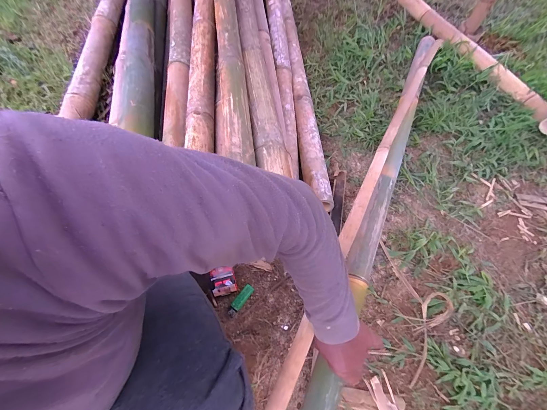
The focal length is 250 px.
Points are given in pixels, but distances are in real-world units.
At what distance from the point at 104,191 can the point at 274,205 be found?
132mm

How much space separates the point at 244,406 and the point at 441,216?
0.713m

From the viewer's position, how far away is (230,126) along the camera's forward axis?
0.558m

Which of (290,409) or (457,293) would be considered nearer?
(290,409)

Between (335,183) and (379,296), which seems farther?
(335,183)

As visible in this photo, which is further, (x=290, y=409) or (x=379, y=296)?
(x=379, y=296)

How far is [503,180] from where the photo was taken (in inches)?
29.99

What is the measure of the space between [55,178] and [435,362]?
0.722 meters

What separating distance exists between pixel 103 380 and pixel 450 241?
2.538 feet

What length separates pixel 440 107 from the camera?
88.1cm

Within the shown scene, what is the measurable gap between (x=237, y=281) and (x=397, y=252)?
432mm

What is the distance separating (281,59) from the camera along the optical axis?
0.906m

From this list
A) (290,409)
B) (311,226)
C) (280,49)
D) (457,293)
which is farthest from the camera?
(280,49)

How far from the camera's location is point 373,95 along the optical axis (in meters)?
0.956

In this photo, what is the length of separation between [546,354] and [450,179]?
1.536 ft

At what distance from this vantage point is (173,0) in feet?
3.442

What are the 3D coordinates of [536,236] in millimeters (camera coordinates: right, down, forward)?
(731, 88, 692)

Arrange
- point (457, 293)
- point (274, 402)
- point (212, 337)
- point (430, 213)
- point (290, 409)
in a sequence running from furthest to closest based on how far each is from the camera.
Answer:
point (430, 213) > point (457, 293) > point (290, 409) > point (274, 402) > point (212, 337)

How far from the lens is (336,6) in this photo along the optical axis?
1.290 m

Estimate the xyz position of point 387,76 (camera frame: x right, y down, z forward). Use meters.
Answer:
(0.467, -0.527, 1.018)

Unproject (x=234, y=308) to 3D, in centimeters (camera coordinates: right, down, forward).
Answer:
(-9.6, 25.7, 61.4)

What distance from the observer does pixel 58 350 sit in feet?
0.461

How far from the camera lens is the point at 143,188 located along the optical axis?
13.9 cm
